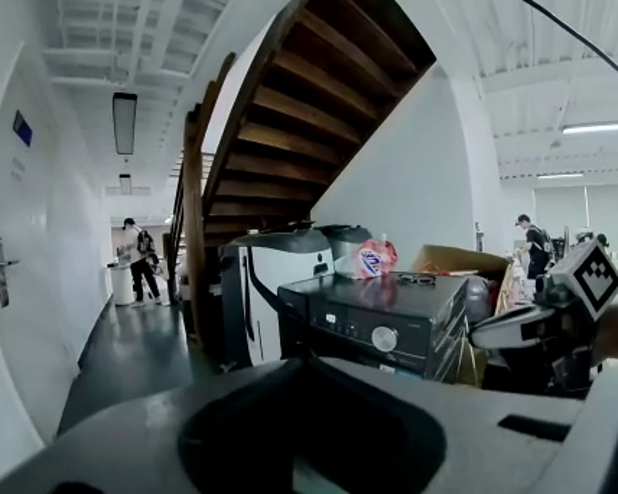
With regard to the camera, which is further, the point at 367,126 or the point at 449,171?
the point at 367,126

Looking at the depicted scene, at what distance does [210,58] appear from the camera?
47.20 inches

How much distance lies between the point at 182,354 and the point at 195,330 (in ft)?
0.906

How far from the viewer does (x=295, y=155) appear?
6.232ft

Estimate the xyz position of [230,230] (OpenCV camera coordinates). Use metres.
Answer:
(-0.842, -0.182, 2.247)

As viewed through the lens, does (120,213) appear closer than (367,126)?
No

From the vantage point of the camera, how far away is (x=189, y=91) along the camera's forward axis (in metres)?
1.520

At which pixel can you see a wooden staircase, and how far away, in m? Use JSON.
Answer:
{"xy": [299, 103], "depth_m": 1.473}

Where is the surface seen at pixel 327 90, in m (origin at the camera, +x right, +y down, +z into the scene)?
(0.136, -1.122, 1.372)

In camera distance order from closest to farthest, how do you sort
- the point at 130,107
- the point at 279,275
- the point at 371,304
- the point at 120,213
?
the point at 371,304 → the point at 279,275 → the point at 130,107 → the point at 120,213

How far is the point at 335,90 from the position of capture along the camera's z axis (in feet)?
4.686

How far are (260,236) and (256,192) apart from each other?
3.006ft

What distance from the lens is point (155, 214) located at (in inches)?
171.50

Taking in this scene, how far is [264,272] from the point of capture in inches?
45.16

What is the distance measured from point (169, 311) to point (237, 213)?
2.331 m

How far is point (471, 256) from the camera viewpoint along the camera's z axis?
1.175 metres

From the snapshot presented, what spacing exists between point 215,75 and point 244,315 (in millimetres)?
1824

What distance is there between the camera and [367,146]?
6.614 ft
